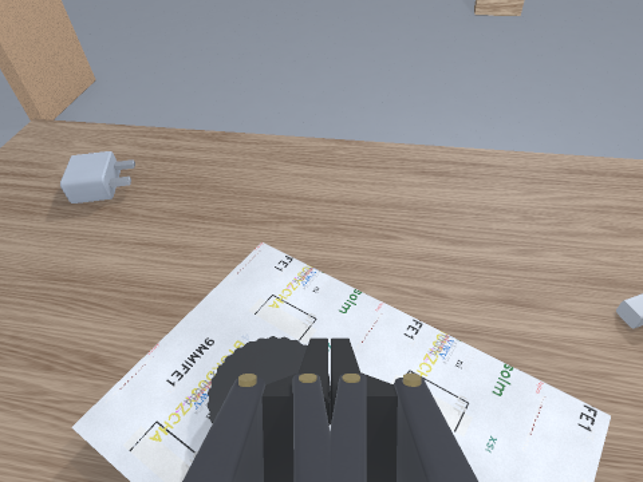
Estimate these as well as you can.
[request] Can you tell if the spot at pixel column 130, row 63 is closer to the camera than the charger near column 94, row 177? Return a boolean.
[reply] false
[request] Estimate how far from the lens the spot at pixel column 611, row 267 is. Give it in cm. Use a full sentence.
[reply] Seen from the camera, the spot at pixel column 611, row 267 lies at a depth of 29.2 cm.
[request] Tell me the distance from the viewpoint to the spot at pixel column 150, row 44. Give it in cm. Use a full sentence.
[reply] The camera is separated from the spot at pixel column 150, row 44 by 214.8 cm.
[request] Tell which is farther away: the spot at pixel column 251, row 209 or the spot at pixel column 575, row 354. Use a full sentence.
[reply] Looking at the spot at pixel column 251, row 209 and the spot at pixel column 575, row 354, the one further back is the spot at pixel column 251, row 209.
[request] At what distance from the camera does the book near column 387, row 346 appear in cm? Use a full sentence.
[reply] In this image, the depth of the book near column 387, row 346 is roughly 24.2 cm.
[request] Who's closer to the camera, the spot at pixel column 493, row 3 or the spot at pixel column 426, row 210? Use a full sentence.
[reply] Of the spot at pixel column 493, row 3 and the spot at pixel column 426, row 210, the camera is closer to the spot at pixel column 426, row 210.
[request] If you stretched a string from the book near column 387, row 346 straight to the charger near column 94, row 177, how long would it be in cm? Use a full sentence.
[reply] The distance separating the book near column 387, row 346 and the charger near column 94, row 177 is roughly 25.6 cm.
